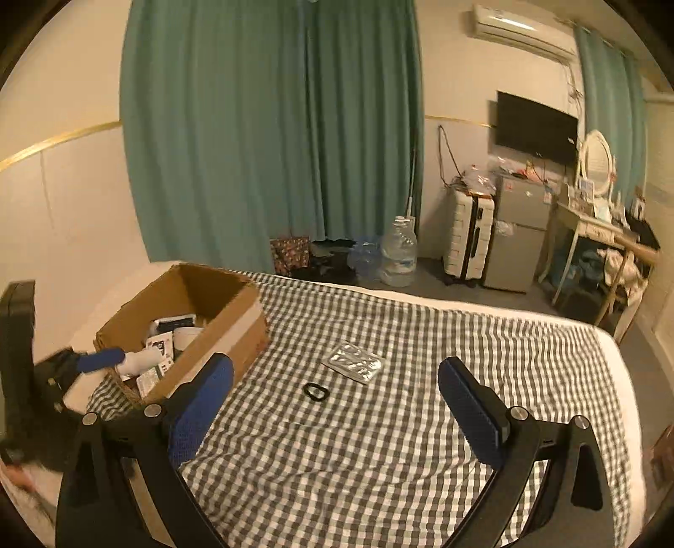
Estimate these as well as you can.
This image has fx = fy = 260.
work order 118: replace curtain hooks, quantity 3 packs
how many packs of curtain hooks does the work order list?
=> 3 packs
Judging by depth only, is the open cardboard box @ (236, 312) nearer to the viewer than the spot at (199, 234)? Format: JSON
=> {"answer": true}
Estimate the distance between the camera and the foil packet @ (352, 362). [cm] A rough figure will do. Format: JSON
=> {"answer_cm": 44}
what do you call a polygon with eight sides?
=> a polygon with eight sides is called an octagon.
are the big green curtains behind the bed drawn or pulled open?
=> drawn shut
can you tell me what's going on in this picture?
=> a robot's gripper arms reach over a bed with a checked cover holding a few small items, in a room with green curtains, a small fridge and a dressing table.
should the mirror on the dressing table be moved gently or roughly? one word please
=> gently
